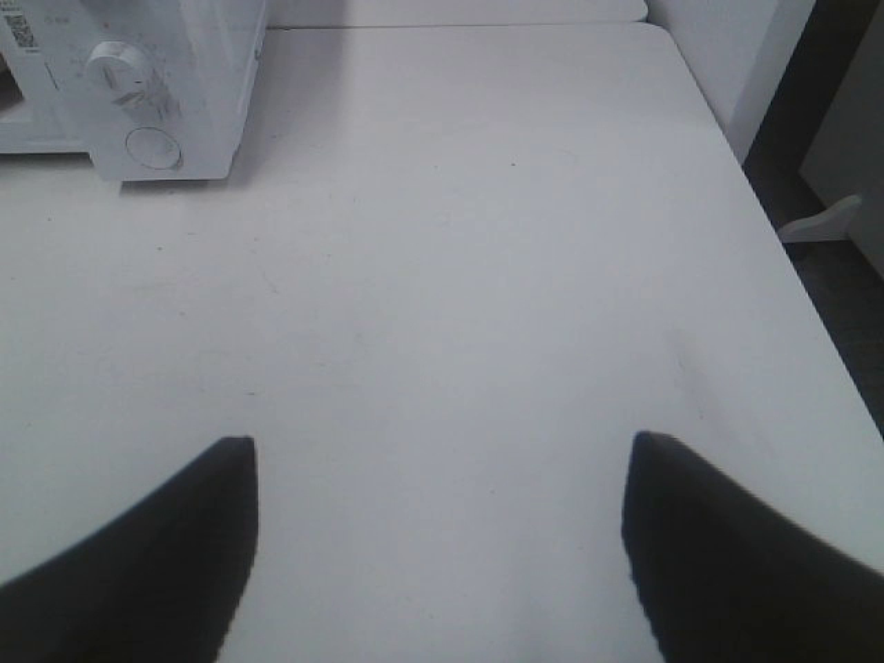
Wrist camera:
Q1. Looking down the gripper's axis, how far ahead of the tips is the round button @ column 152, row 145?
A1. about 39.8cm

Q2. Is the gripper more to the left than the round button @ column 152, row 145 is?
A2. no

